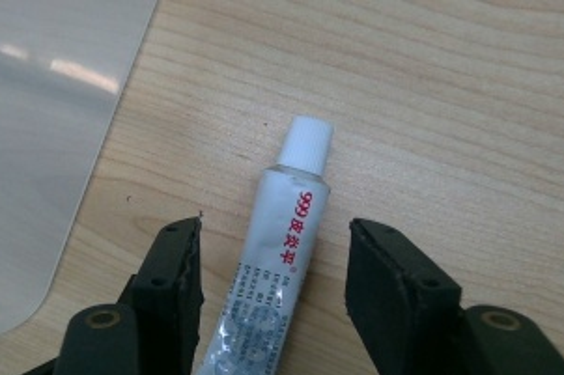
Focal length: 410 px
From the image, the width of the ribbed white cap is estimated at 1.3 centimeters.
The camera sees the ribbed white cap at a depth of 12.3 centimeters.
